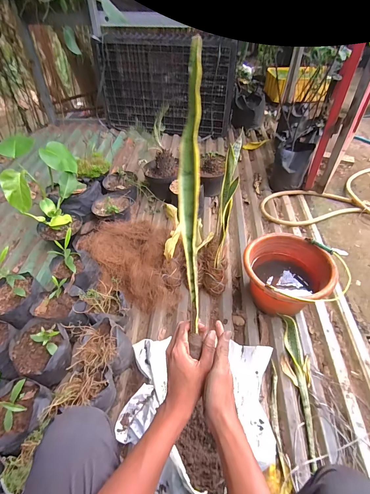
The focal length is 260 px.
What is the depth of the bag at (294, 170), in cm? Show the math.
Endpoints: (297, 143), (297, 189)
Physical span ≈ 23.7 cm
Apparent span = 189 - 143 = 46 px
Distance = focal length × physical span / apparent span = 260 × 23.7 / 46 = 134.0 cm
